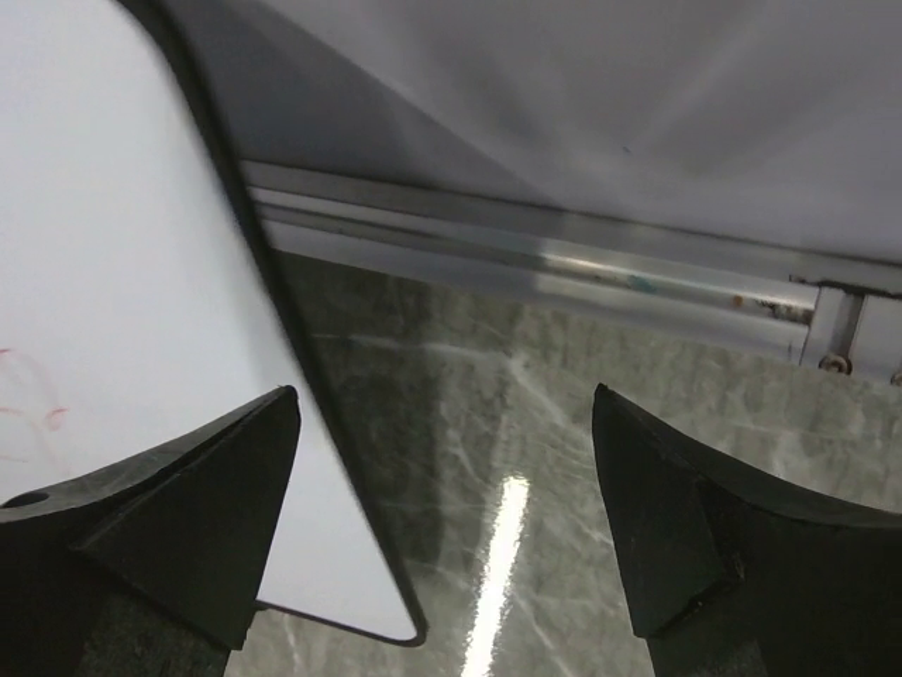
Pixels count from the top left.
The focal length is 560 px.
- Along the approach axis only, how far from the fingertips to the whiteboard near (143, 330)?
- roughly 36 mm
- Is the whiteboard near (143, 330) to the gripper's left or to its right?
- left
